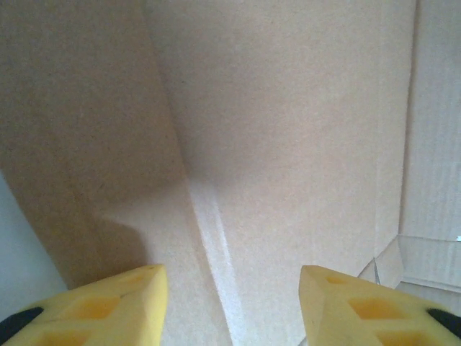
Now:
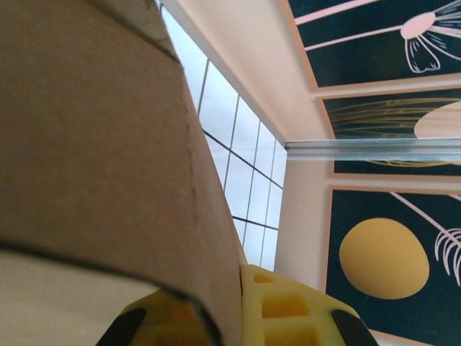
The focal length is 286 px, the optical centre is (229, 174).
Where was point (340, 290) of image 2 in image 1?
out of view
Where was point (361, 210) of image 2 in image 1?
out of view
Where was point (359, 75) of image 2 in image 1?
out of view
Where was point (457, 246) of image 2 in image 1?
out of view
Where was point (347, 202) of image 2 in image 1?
out of view
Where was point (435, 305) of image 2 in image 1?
out of view
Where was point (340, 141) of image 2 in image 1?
out of view
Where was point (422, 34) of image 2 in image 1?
out of view
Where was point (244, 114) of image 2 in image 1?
out of view
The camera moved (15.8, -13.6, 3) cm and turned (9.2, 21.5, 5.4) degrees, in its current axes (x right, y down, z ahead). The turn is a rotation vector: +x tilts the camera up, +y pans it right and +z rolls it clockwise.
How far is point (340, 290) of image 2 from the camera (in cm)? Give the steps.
Match in image 1: out of view, so can't triangulate
Depth ≈ 65.5 cm
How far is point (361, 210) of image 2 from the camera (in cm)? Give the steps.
Match in image 1: out of view, so can't triangulate
Depth ≈ 68.4 cm
